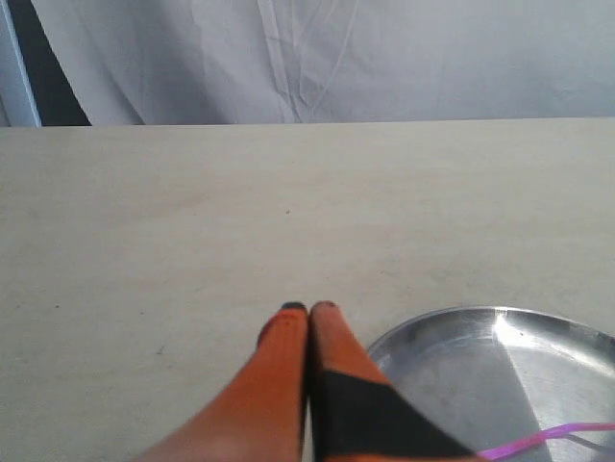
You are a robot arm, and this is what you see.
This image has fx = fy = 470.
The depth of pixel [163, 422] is 11.6 inches.
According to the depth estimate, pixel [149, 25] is 28.7 inches from the camera.
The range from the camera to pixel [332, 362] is 3.4 inches.
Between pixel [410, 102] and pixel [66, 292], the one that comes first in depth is pixel [66, 292].
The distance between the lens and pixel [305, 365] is 3.5 inches.
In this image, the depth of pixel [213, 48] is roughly 29.4 inches.
